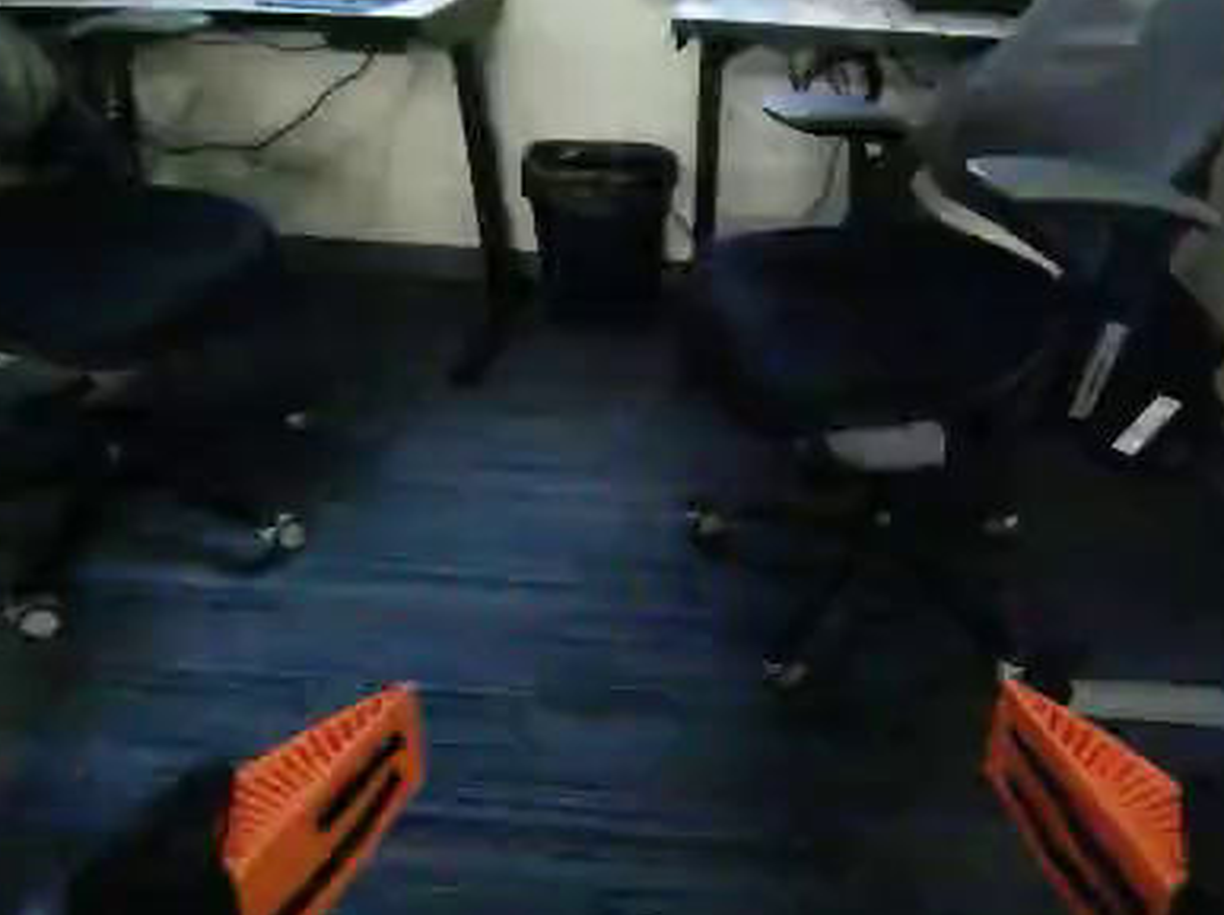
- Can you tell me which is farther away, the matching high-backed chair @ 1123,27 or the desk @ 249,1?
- the desk
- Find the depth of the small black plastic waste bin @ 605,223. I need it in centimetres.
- 186.5cm
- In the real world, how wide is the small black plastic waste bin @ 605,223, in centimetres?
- 32.0cm
